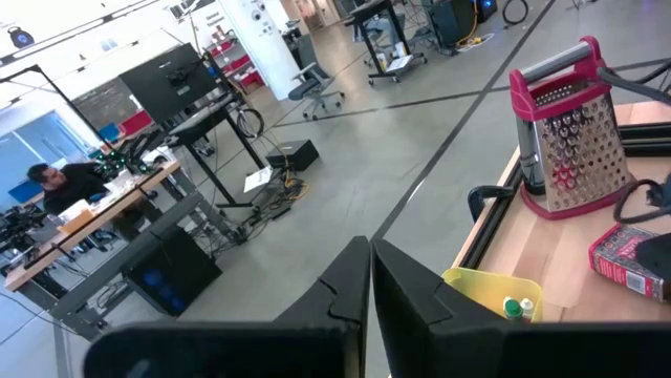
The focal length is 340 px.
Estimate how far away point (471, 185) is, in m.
2.049
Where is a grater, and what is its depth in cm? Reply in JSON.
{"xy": [577, 176], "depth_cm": 50.8}
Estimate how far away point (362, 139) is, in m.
3.407
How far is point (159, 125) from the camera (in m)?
2.670
